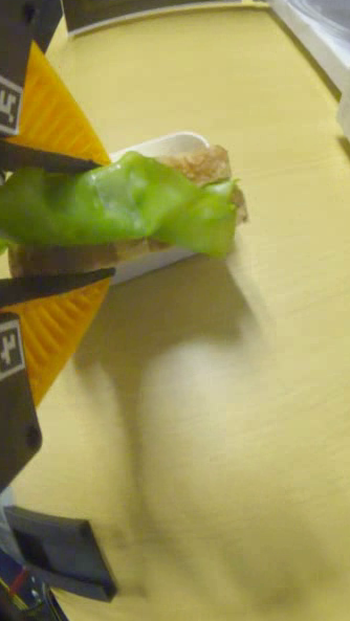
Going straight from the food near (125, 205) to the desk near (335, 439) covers 19.1 cm.
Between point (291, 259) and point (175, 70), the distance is 27.0 cm.
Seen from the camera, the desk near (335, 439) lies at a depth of 18.0 cm.
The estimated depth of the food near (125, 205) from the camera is 11.4 cm.
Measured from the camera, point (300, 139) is 25.3 cm away.
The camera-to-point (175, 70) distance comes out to 31.1 cm.
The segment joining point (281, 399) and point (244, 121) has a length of 24.4 cm.
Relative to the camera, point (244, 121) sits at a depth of 27.0 cm.
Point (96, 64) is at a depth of 34.4 cm.
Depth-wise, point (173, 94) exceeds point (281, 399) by 10.0 cm.
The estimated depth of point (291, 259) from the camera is 22.2 cm.
